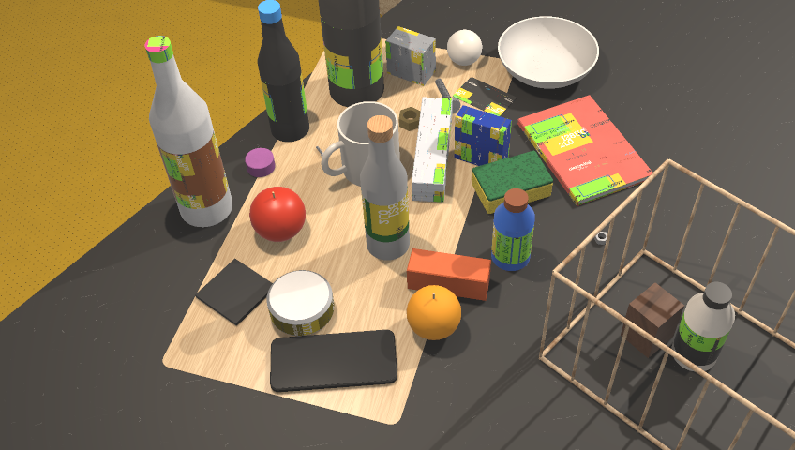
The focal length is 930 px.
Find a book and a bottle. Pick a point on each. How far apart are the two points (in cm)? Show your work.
Book: pixel (584, 150), depth ≈ 137.4 cm
Bottle: pixel (384, 194), depth ≈ 116.6 cm
Gap across the image ≈ 30.0 cm
Depth gap = 137.4 − 116.6 = 20.8 cm
Straight-line distance = √(gap across the image² + depth gap²) = √(30.0² + 20.8²) = 36.5 cm
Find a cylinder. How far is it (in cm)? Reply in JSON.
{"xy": [260, 162], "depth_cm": 136.8}
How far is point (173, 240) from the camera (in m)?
1.31
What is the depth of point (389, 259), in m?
1.27
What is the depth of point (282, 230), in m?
1.25
